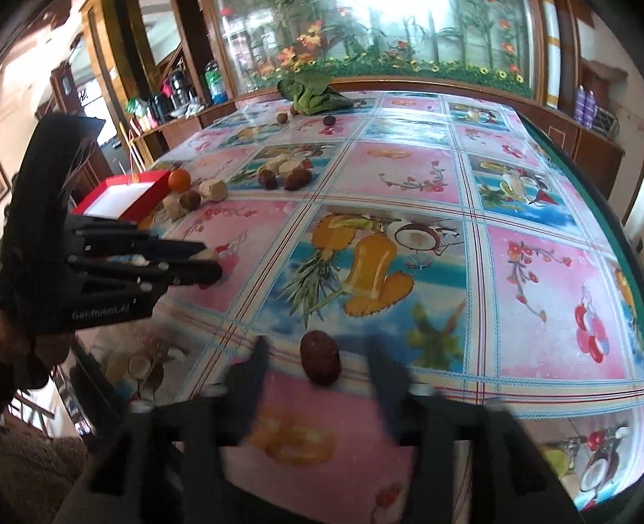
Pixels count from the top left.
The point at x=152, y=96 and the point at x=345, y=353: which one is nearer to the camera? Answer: It looks like the point at x=345, y=353 is nearer.
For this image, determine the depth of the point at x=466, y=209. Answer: Somewhere near 19.2 centimetres.
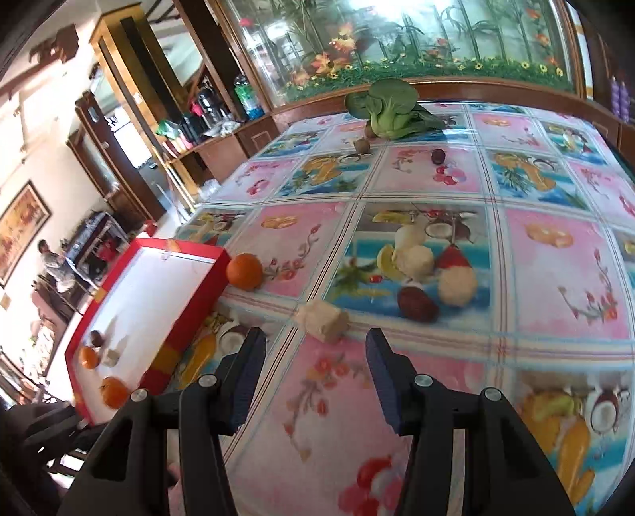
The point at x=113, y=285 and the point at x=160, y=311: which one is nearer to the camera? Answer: It looks like the point at x=160, y=311 is nearer.
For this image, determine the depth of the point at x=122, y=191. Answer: Somewhere near 276.8 centimetres.
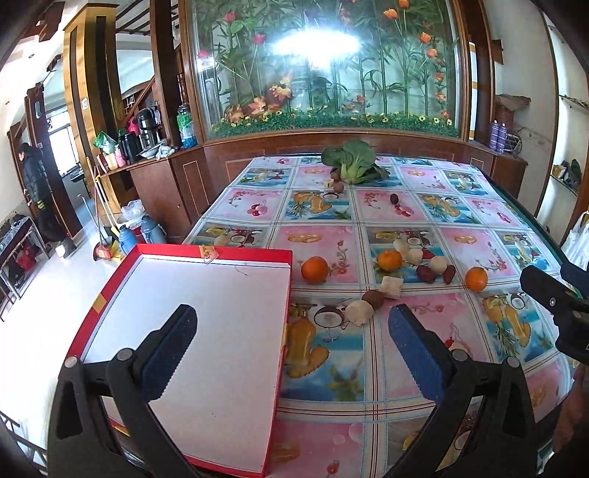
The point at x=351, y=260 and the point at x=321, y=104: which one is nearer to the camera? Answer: It looks like the point at x=351, y=260 is nearer.
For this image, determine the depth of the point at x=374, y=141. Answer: Somewhere near 121.3 centimetres.
